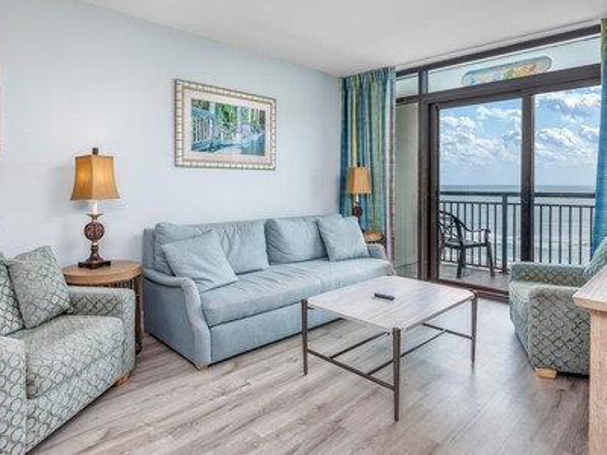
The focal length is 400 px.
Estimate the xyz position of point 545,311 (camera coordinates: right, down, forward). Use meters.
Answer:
(1.44, 0.49, 2.45)

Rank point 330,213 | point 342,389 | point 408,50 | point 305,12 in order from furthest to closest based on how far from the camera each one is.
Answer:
point 330,213 → point 408,50 → point 305,12 → point 342,389

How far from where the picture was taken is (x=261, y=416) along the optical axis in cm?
214

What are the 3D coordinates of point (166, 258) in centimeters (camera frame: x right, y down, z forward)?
(-99, 21, 291)

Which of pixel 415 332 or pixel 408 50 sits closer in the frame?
pixel 415 332

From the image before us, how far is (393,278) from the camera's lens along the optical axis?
3089 mm

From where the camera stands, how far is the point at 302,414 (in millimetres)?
2154

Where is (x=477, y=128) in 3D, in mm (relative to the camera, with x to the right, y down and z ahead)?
(1886, -1095, 4288)

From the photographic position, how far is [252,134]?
155 inches

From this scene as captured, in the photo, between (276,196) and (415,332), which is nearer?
(415,332)

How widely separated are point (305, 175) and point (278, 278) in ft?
5.49

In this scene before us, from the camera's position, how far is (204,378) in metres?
2.53

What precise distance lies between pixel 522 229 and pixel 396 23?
7.32 ft

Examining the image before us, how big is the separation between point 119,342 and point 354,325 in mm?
1795

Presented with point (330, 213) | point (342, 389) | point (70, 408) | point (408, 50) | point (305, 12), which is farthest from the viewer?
point (330, 213)

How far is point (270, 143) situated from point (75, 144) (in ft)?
6.05

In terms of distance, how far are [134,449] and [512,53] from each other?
4199 mm

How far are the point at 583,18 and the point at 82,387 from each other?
4232mm

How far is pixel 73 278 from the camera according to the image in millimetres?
2547

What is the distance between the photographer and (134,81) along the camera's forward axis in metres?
3.10

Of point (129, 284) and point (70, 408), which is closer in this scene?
point (70, 408)

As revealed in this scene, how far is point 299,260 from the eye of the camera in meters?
3.86

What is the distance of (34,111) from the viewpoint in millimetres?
2641
